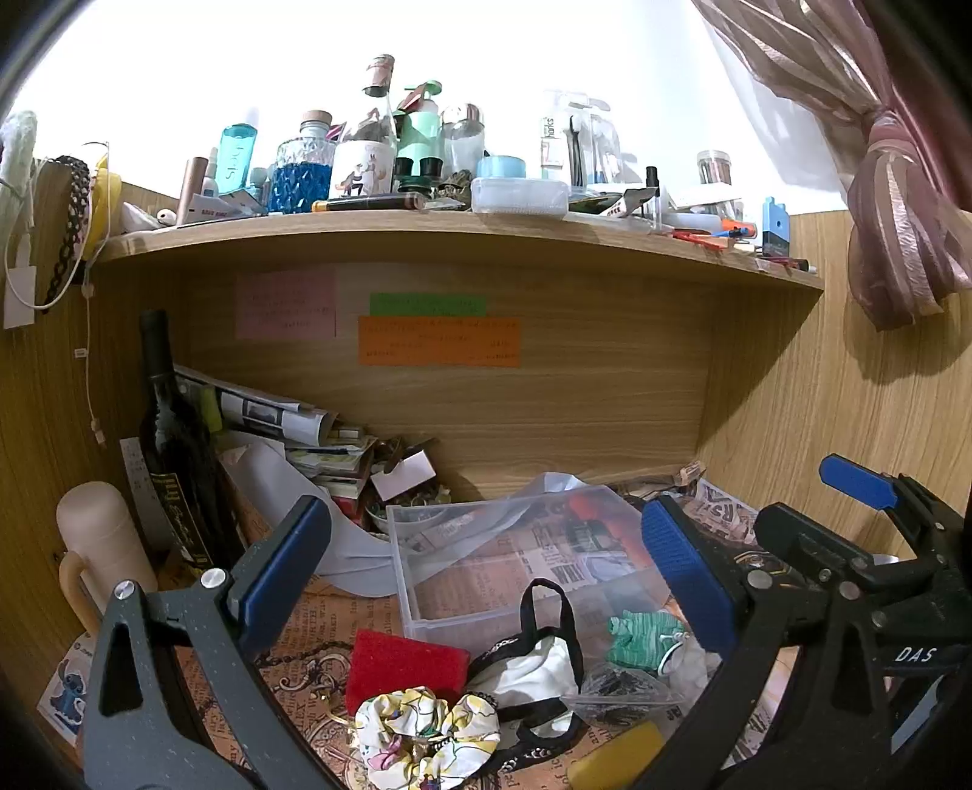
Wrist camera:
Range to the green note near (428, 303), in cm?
~44.5 centimeters
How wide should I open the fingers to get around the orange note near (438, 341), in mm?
~61 millimeters
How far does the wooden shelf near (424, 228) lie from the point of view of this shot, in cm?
~22.5 centimeters
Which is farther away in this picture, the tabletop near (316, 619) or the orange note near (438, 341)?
the orange note
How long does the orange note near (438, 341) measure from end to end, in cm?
~20.6 centimeters
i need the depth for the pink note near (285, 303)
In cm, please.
~41.4 centimeters
